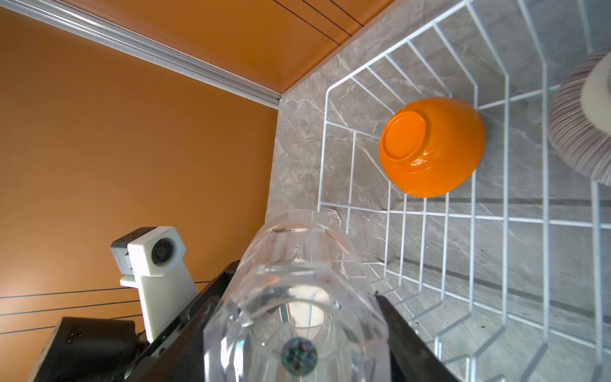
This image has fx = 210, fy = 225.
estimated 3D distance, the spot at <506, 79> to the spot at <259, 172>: 0.67 m
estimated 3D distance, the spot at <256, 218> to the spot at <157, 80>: 0.50 m
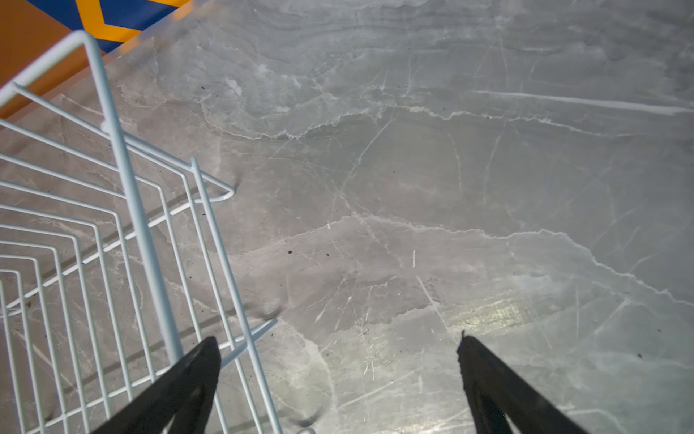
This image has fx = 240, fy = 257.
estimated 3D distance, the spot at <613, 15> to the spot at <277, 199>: 0.28 m
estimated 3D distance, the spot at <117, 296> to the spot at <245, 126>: 0.20 m
